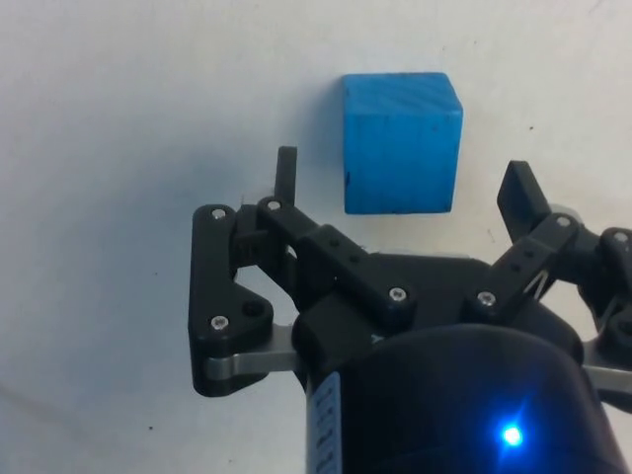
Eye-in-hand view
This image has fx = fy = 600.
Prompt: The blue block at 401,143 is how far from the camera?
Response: Maybe 25.6 cm.

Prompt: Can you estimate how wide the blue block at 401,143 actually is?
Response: I'd say 4.9 cm.

